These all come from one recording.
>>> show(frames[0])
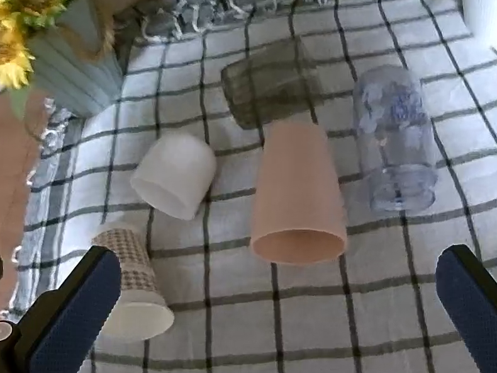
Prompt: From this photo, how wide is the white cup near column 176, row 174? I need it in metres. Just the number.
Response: 0.066

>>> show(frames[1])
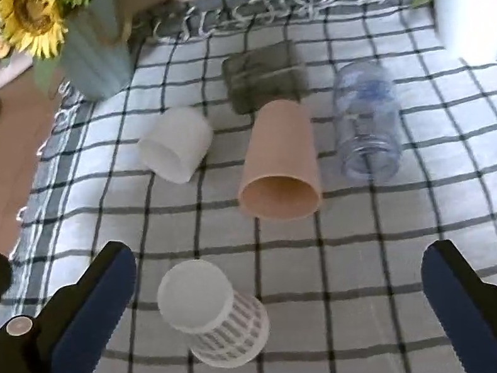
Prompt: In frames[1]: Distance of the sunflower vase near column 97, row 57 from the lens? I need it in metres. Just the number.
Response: 0.483

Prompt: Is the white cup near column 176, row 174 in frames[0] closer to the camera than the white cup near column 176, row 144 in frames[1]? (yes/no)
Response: yes

